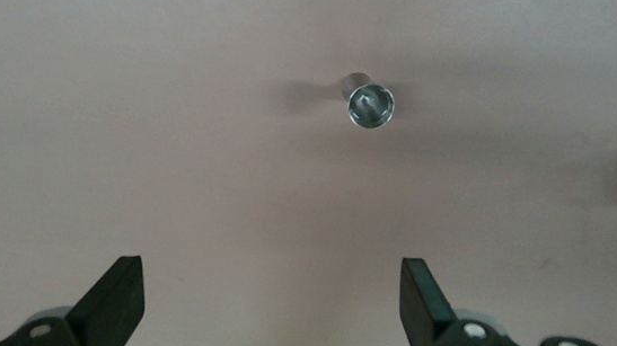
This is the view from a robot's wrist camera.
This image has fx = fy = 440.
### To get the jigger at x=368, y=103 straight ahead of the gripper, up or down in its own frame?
Up

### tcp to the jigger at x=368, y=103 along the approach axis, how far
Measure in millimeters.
297 millimeters

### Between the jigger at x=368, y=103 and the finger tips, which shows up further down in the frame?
The finger tips

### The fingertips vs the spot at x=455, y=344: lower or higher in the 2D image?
Higher

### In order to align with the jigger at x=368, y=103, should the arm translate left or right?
Right

